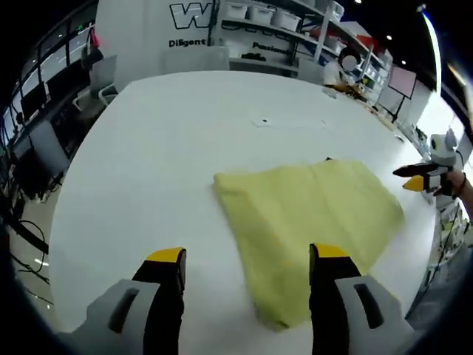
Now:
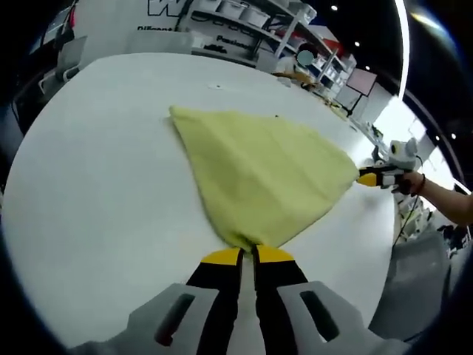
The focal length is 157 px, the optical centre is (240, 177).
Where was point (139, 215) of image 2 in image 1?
[193, 298]
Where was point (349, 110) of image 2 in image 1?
[394, 114]
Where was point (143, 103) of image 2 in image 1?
[183, 160]
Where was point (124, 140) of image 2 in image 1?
[169, 217]
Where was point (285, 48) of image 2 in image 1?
[323, 50]
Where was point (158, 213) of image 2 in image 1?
[209, 297]
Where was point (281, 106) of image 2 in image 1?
[331, 134]
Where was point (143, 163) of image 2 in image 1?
[192, 248]
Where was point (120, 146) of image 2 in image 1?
[166, 224]
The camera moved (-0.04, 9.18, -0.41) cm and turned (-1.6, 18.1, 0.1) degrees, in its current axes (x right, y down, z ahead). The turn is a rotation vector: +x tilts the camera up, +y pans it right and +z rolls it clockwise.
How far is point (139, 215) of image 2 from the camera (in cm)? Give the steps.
Match in image 1: (193, 298)
Lens distortion: too large to triangulate
Depth by eye ≈ 11.0 cm
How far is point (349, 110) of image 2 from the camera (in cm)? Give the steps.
Match in image 1: (394, 114)
Lens distortion: too large to triangulate
Depth by eye ≈ 163.3 cm
